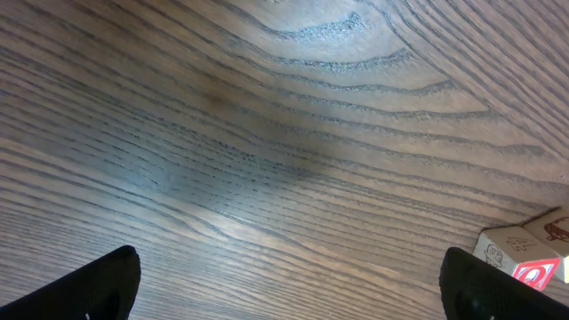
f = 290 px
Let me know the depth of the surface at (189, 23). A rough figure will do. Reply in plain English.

The surface at (189, 23) has a depth from the camera of 5 inches.

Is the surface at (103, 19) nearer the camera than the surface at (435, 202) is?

Yes

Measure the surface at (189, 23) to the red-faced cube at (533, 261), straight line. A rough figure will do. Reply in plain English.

The 3D distance between the surface at (189, 23) and the red-faced cube at (533, 261) comes to 9 inches.

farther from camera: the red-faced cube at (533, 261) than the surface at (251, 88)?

Yes

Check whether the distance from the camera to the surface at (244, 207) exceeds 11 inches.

No

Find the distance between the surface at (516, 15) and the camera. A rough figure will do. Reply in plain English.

In this image, the depth of the surface at (516, 15) is roughly 5 inches.

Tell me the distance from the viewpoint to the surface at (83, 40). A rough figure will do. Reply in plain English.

From the viewpoint of this photo, the surface at (83, 40) is 5 inches away.

